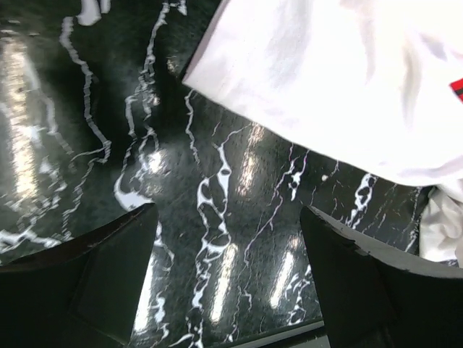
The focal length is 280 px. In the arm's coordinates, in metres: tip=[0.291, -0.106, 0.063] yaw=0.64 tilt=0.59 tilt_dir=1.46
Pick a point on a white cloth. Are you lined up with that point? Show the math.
White cloth: at (348, 77)
Going straight down, the gripper lands at: (196, 173)
Gap right in the picture ≈ 0.116 m
Gap up in the picture ≈ 0.060 m
Picture right, in the arm's axes = (cos(yaw), sin(yaw)) = (cos(0.64), sin(0.64)) = (0.802, 0.597)
Picture up, in the arm's axes = (-sin(yaw), cos(yaw)) = (-0.597, 0.802)
Move = gap right × picture right + gap up × picture up = 0.116 × (0.802, 0.597) + 0.060 × (-0.597, 0.802) = (0.057, 0.117) m
Target = tip + move = (0.291, -0.106) + (0.057, 0.117) = (0.348, 0.011) m
Distance to move = √(0.057² + 0.117²) = 0.130 m
Lined up (within 0.02 m)? 0.130 ≥ 0.02, so no
